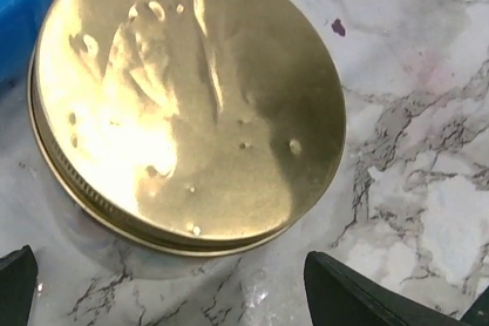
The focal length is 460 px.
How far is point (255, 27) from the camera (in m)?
0.12
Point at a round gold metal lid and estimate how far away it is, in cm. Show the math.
Position in the image: (187, 96)
Edges: (40, 35), (336, 170)
Size in pixels = √((336 − 40)² + (170 − 35)²) = 325 px
True size ≈ 7.8 cm
Distance = focal length × true size ÷ size in pixels = 460 × 7.8 ÷ 325 = 11.0 cm
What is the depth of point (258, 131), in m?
0.11
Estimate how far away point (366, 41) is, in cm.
22.9
